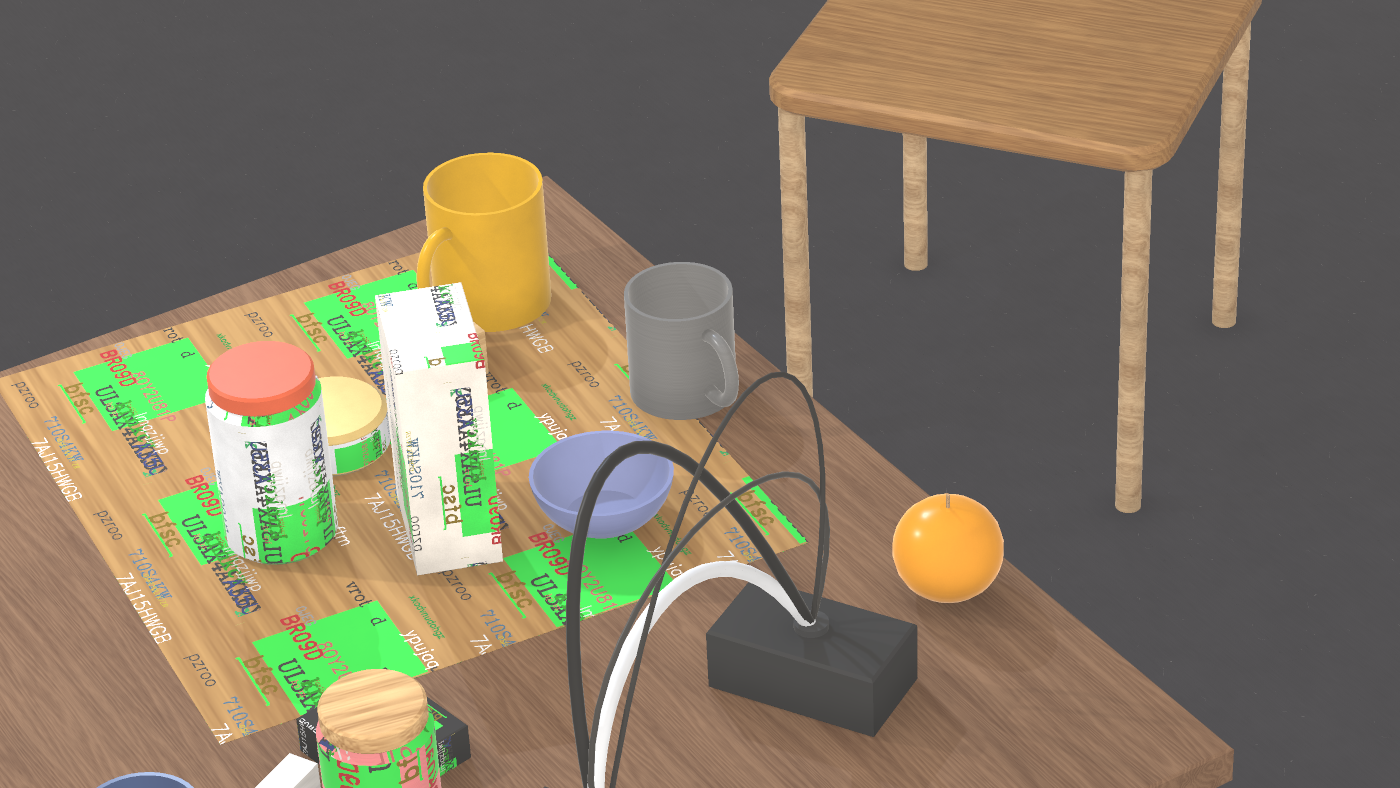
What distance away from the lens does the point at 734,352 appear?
2684 millimetres

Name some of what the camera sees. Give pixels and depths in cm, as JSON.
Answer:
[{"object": "jar", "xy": [377, 733], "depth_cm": 217.0}]

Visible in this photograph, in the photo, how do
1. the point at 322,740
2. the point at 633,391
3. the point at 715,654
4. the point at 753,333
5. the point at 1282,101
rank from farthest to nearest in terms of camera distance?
1. the point at 1282,101
2. the point at 753,333
3. the point at 633,391
4. the point at 715,654
5. the point at 322,740

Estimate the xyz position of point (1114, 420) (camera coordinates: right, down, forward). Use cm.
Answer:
(46.5, 3.0, 410.0)

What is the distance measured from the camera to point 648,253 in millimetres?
4426

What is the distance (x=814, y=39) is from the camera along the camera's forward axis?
390.6cm

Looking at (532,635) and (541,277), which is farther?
(541,277)

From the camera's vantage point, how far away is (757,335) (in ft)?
14.01

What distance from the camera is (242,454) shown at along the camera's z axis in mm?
2495

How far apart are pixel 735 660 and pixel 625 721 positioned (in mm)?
241

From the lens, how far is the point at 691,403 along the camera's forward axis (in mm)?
2670

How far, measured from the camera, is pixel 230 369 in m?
2.50

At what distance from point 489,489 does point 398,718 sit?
1.162 ft

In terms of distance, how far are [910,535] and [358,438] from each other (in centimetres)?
42.6

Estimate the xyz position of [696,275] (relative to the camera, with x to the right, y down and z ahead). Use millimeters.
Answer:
(-3, -87, 2693)

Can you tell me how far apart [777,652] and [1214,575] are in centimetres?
156.6

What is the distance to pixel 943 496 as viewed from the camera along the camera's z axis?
8.117 ft

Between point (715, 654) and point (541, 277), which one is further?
point (541, 277)
